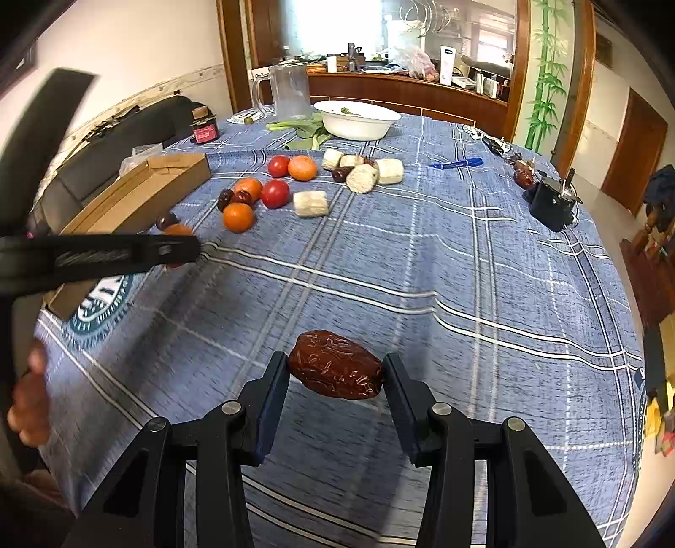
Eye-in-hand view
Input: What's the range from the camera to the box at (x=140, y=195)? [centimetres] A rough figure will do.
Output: approx. 33 cm
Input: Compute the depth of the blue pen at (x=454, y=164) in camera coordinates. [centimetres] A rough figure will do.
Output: approx. 33 cm
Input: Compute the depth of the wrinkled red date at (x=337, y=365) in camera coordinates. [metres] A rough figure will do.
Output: approx. 0.10 m
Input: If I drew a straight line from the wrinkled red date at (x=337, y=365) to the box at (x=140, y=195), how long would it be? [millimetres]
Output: approx. 450 mm
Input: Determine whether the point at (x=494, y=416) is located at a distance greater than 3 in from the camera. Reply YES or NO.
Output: YES
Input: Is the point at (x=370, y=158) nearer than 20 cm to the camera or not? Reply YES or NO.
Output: NO
